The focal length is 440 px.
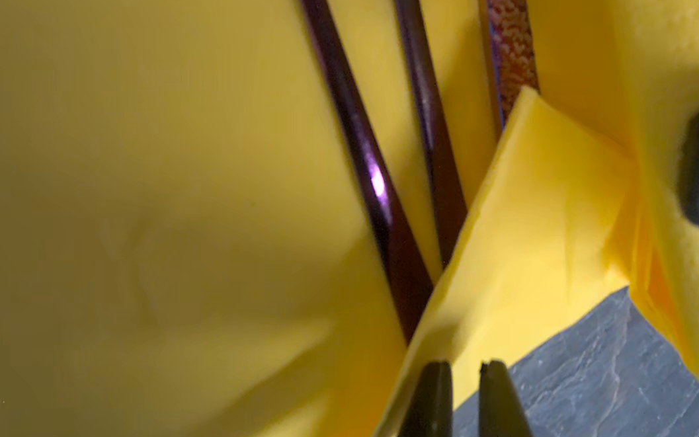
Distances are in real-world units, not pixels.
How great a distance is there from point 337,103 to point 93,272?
0.047 metres

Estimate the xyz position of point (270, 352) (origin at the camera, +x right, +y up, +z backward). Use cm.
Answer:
(-1.4, -2.5, -10.5)

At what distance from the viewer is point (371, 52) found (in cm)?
8.6

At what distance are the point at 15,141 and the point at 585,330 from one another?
143 millimetres

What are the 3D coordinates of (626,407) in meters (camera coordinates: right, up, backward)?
(0.104, -0.067, -0.159)

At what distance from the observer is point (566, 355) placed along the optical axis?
138 millimetres

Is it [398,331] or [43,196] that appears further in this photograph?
[398,331]

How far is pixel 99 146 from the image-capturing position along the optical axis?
81 millimetres

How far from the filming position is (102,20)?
0.074 m

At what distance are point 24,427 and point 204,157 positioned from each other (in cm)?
5.0

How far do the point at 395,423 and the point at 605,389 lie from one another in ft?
0.291

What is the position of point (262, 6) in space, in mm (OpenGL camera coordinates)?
(-14, 35, -78)

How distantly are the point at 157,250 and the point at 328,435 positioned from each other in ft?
0.189

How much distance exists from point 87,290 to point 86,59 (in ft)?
0.118

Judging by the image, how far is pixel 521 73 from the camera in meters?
0.094

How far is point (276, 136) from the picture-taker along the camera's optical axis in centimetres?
8.8

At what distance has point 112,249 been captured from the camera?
8.8cm

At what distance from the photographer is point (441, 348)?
10.5 cm

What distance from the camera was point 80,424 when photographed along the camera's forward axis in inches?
3.91

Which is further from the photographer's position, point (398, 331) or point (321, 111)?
point (398, 331)
